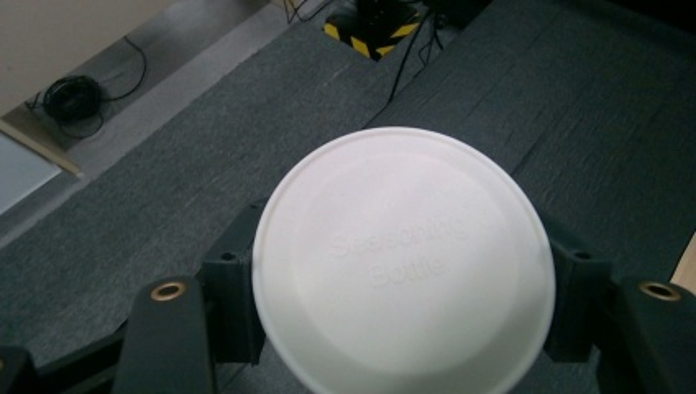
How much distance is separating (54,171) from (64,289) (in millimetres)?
425

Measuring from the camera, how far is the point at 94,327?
1075 mm

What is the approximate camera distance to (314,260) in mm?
81

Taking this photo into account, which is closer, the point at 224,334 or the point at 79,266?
the point at 224,334

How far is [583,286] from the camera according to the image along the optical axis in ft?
0.249

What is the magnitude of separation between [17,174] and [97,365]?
151.6 cm

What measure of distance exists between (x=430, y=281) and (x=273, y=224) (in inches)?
1.51

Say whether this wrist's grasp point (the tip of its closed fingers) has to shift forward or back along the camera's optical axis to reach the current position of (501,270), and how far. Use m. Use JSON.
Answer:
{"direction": "back", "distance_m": 0.034}

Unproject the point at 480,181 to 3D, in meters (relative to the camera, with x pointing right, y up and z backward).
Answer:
(0.032, 0.004, -0.088)

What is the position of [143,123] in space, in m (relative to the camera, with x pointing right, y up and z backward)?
(-0.799, 0.287, -1.384)

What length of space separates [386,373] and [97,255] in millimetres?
1395

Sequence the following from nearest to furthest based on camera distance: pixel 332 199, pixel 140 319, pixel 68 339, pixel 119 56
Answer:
pixel 140 319, pixel 332 199, pixel 68 339, pixel 119 56

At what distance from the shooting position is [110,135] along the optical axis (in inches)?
53.93

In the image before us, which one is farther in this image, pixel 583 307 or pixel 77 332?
pixel 77 332

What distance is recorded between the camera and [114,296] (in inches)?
43.87

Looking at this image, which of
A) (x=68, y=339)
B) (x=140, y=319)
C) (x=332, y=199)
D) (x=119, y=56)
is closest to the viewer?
(x=140, y=319)

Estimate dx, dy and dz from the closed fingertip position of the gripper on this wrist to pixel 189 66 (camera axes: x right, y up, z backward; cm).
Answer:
(-68.3, 56.3, -139.1)

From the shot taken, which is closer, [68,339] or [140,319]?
[140,319]

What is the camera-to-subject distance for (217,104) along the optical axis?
142.3 centimetres

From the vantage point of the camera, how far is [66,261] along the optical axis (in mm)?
1168

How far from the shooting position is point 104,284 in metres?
1.130

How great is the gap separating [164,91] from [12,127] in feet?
1.669

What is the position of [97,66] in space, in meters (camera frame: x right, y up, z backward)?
(-1.087, 0.568, -1.532)

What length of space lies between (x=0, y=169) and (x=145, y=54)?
2.357ft

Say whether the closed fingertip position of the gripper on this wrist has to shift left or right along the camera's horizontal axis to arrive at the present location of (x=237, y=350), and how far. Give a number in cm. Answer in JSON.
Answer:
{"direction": "left", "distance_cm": 3.4}

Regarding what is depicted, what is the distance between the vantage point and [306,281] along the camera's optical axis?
0.079 meters

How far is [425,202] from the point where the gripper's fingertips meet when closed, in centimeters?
3.0
